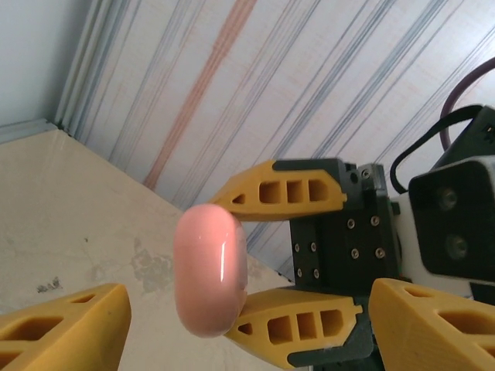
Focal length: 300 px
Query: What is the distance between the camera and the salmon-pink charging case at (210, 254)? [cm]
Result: about 9.4 centimeters
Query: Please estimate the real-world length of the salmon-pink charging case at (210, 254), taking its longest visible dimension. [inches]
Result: about 1.7 inches
